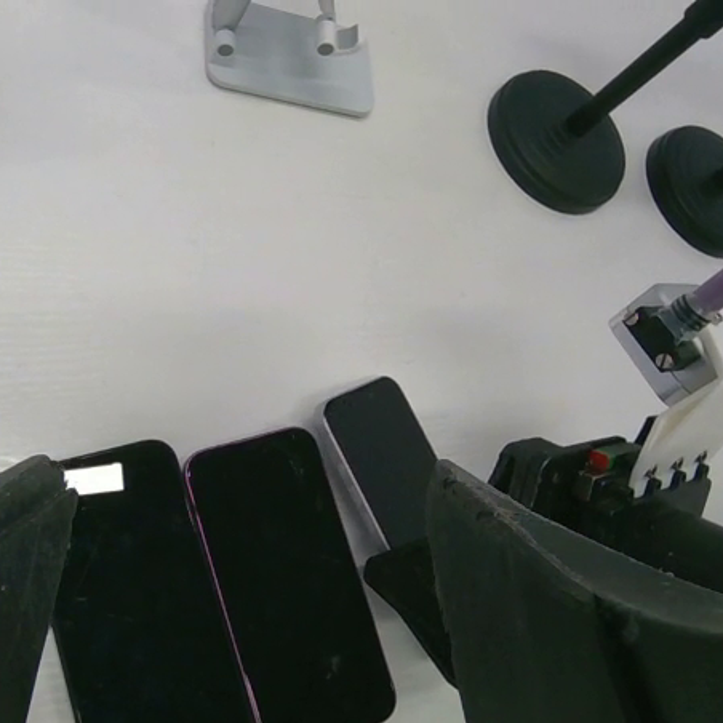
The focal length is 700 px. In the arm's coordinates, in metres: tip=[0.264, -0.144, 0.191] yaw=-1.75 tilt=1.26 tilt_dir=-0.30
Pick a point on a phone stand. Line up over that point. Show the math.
Phone stand: at (283, 56)
Spot straight below the gripper: (120, 557)
Gap right in the image ≈ 0.075 m
Gap up in the image ≈ 0.305 m
Image right, in the arm's axes = (cos(yaw), sin(yaw)) = (cos(-1.75), sin(-1.75)) = (-0.178, -0.984)
Image up, in the arm's axes = (-sin(yaw), cos(yaw)) = (0.984, -0.178)
Move = gap right × image right + gap up × image up = 0.075 × (-0.178, -0.984) + 0.305 × (0.984, -0.178) = (0.287, -0.128) m
New position = tip + move = (0.264, -0.144) + (0.287, -0.128) = (0.551, -0.272) m
Distance to move = √(0.287² + (-0.128)²) = 0.314 m
Lined up to begin with (within 0.02 m)? 0.314 ≥ 0.02, so no
